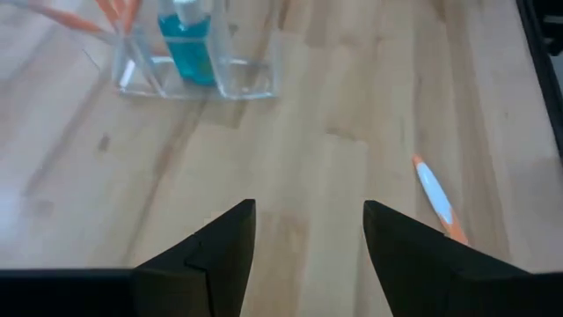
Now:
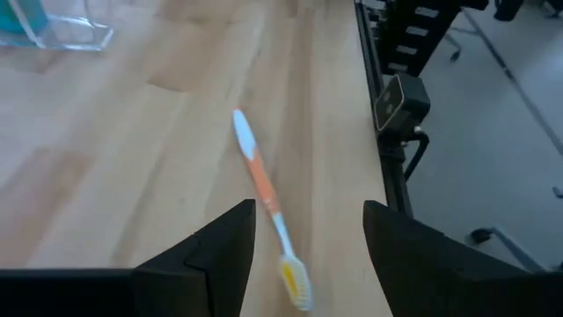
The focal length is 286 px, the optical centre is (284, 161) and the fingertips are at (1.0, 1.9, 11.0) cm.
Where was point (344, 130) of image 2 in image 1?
[530, 178]
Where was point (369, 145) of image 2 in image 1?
[561, 198]
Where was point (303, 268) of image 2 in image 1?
out of view
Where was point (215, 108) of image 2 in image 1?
[394, 157]
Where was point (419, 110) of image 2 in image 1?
out of view
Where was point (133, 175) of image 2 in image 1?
[345, 239]
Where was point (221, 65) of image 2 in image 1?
[385, 101]
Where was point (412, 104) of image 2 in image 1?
out of view
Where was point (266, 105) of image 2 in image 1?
[441, 148]
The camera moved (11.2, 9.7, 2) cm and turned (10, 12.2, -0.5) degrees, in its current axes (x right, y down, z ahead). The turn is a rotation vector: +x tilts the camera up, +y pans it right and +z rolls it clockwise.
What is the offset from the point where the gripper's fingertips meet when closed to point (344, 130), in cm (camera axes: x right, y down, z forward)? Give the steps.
In image 1: (530, 178)
Lens distortion: small
With the camera's turn undone = (530, 178) rotated by (-10, -12.2, 0.5) degrees = (443, 225)
Parallax in x = 443 - 344 = 99 px
Pixels from centre = 443 - 284 = 159 px
Depth = (focal length · move right - pixels from centre · move ahead) / parallax = (286 · 11.2 - 159 · 2) / 99 = (3203.2 - 318) / 99 = 2885.2 / 99 = 29.1 cm
Right of the camera = (x - centre x) · depth / focal length = (344 - 284) · 29.1 / 286 = 6.1 cm
Down from the camera = (y - centre y) · depth / focal length = (130 - 161) · 29.1 / 286 = -3.2 cm
Offset = (right, down, depth) - fingertips = (6.1, -3.2, 29.1) - (1.0, 1.9, 11.0) = (5.1, -5.1, 18.1) cm
Would the fingertips close on that exact spot? no
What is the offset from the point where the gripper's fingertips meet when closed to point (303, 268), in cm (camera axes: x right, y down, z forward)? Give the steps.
In image 1: out of view, so can't triangulate
Depth ≈ 18.2 cm
Right of the camera = (x - centre x) · depth / focal length = (303 - 284) · 18.2 / 286 = 1.2 cm
Down from the camera = (y - centre y) · depth / focal length = (268 - 161) · 18.2 / 286 = 6.8 cm
Offset = (right, down, depth) - fingertips = (1.2, 6.8, 18.2) - (1.0, 1.9, 11.0) = (0.2, 4.9, 7.2) cm
Would the fingertips close on that exact spot? no
